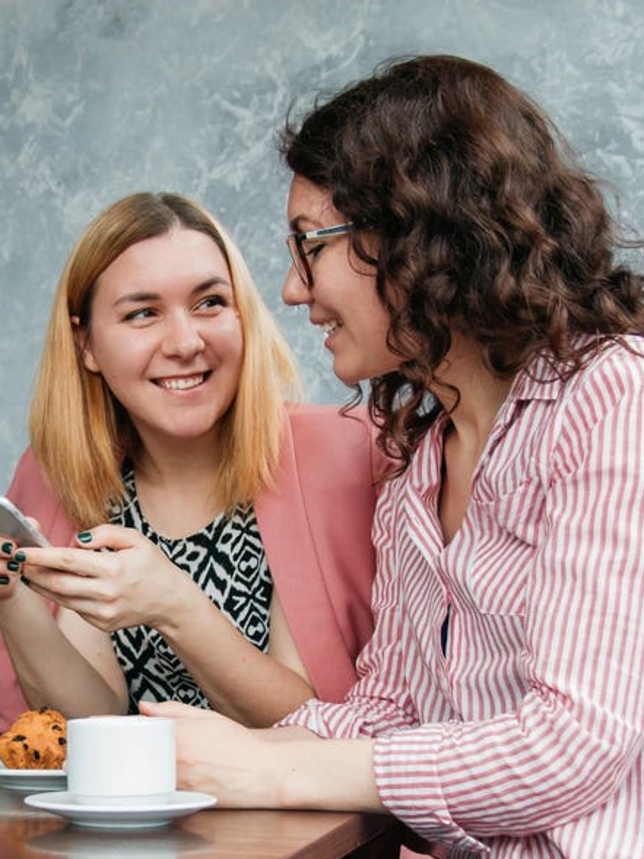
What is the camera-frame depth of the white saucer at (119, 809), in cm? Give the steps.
Edges: (28, 806), (214, 805)
Real size across the line of sight ≈ 13.2 cm
Apparent size = √((214 − 28)² + (806 − 805)²) = 186 px
Focal length ≈ 1490 px
Distance from the camera = focal length × real size ÷ apparent size = 1490 × 13.2 ÷ 186 = 105.7 cm
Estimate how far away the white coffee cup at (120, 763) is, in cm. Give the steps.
Edges: (65, 762), (176, 762)
Real size across the line of sight ≈ 7.9 cm
Apparent size = 176 − 65 = 111 px
Distance from the camera = focal length × real size ÷ apparent size = 1490 × 7.9 ÷ 111 = 106.0 cm
